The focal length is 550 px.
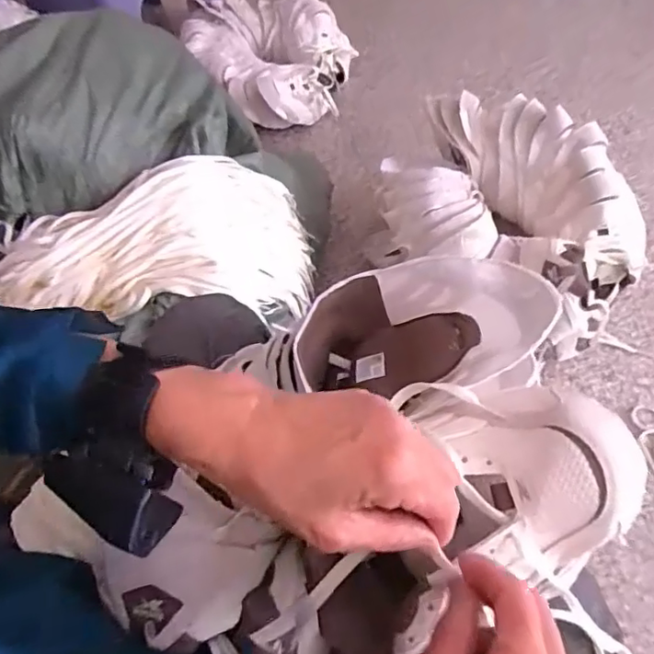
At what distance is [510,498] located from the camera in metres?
0.333

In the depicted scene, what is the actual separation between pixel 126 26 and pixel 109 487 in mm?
831

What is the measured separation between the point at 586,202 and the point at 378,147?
0.598 meters

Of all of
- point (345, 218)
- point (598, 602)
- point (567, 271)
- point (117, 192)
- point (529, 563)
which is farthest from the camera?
point (345, 218)

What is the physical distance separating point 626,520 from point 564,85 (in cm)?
124.9

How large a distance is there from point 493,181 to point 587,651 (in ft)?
2.274

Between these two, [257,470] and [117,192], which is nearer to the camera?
[257,470]

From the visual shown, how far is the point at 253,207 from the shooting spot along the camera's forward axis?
0.846 meters

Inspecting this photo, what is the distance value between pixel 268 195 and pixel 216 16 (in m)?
0.797

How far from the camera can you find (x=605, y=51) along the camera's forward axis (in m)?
1.325

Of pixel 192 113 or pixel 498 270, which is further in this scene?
pixel 192 113

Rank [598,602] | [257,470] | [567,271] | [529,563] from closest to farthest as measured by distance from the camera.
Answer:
[257,470]
[529,563]
[598,602]
[567,271]

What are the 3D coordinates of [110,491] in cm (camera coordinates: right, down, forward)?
(-10.7, 8.1, 28.5)

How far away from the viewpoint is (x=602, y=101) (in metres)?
1.232

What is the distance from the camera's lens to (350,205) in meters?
1.203

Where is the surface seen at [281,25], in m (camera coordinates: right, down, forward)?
(-0.110, -0.738, 1.323)

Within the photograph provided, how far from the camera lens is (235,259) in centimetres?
77.7

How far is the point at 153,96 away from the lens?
2.651 ft

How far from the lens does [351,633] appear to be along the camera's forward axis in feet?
1.148

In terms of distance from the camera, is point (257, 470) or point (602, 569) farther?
point (602, 569)

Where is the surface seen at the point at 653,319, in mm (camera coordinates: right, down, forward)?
(590, -14, 979)

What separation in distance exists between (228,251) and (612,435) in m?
0.572

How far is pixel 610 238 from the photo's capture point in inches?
31.37
